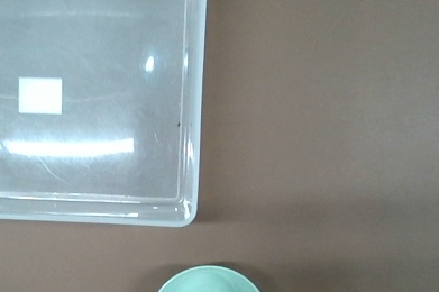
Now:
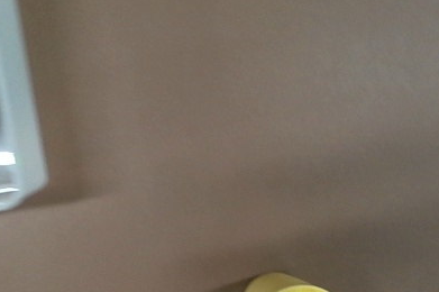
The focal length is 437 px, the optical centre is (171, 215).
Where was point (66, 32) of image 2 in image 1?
[233, 83]
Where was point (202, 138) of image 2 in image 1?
[323, 192]
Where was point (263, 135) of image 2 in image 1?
[373, 199]
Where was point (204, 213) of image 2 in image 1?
[311, 253]
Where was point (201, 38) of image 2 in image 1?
[341, 111]
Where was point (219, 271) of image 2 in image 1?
out of view
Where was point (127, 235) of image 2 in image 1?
[244, 257]
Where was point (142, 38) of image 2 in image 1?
[292, 101]
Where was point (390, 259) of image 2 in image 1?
out of view
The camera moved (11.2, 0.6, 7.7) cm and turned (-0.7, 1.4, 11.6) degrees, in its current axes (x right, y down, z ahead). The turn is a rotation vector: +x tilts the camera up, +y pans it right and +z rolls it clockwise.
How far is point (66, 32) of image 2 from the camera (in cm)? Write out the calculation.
In image 1: (233, 83)
Lens distortion: small
Without the rotation = (233, 83) rotated by (0.7, -1.4, -11.6) degrees = (194, 69)
Disparity in x = 194 - 66 = 128 px
Pixels from centre = 194 - 171 = 23 px
Depth = (focal length * move right - pixels from centre * move ahead) / disparity = (437 * 11.2 - 23 * 7.7) / 128 = (4894.4 - 177.1) / 128 = 4717.3 / 128 = 36.9 cm
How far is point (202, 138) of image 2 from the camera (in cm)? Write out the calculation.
In image 1: (323, 192)
Lens distortion: small
Without the rotation = (323, 192) rotated by (0.7, -1.4, -11.6) degrees = (303, 158)
Disparity in x = 303 - 202 = 101 px
Pixels from centre = 303 - 171 = 132 px
Depth = (focal length * move right - pixels from centre * move ahead) / disparity = (437 * 11.2 - 132 * 7.7) / 101 = (4894.4 - 1016.4) / 101 = 3878 / 101 = 38.4 cm
